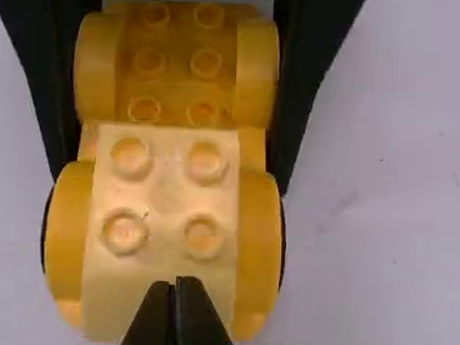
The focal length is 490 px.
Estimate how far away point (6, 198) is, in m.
0.150
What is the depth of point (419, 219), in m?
0.146
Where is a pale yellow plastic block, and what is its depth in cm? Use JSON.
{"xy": [164, 199], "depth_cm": 10.4}
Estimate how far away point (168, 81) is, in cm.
13.0
